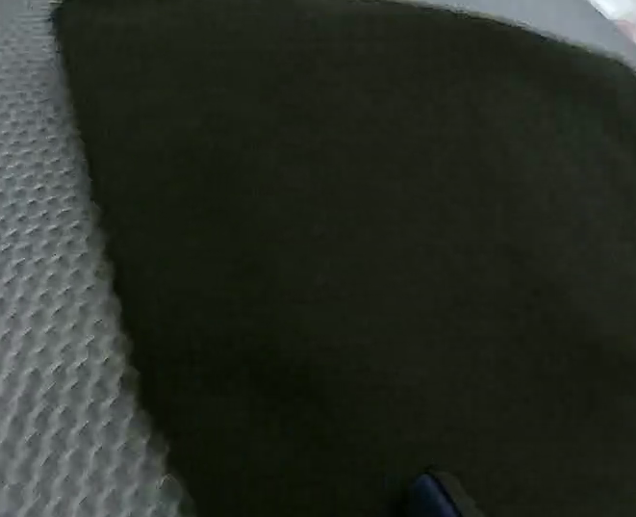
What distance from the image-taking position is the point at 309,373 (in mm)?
127

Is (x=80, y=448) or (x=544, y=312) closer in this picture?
(x=80, y=448)

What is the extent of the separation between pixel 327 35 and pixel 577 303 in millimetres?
111

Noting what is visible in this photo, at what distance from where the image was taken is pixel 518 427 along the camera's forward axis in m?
0.136

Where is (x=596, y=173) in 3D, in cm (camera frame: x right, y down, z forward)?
(11.0, -3.4, 21.1)

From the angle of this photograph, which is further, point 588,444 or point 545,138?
point 545,138

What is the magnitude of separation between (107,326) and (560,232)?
140mm

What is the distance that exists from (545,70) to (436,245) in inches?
4.72

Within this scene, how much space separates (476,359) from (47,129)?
142 mm

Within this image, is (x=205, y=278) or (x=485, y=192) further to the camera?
(x=485, y=192)

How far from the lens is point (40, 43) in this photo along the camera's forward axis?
200 millimetres

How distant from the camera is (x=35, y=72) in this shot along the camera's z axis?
0.187 m

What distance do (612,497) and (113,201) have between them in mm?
152

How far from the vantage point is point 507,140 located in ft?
0.630

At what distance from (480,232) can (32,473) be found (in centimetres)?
13.0

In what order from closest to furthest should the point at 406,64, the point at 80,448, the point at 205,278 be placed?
1. the point at 80,448
2. the point at 205,278
3. the point at 406,64

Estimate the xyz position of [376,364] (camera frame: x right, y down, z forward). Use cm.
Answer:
(1.4, 2.3, 13.1)

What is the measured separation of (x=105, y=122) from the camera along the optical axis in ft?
0.510

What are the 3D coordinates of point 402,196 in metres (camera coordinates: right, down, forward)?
(0.023, -0.017, 0.159)

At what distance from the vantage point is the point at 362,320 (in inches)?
5.34

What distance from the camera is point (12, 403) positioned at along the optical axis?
0.112 m

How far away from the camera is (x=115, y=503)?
0.107 metres

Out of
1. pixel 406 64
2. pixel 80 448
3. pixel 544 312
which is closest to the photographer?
pixel 80 448
